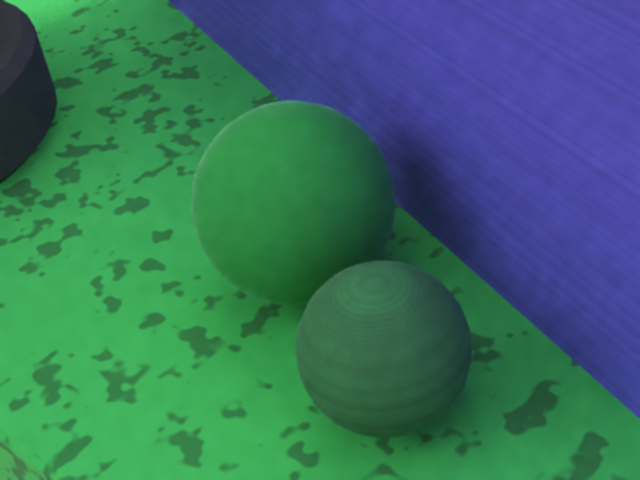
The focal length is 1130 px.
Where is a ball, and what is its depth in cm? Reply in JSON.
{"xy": [383, 349], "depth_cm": 25.5}
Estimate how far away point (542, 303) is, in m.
0.296
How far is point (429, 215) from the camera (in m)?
0.338
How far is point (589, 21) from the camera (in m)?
0.227
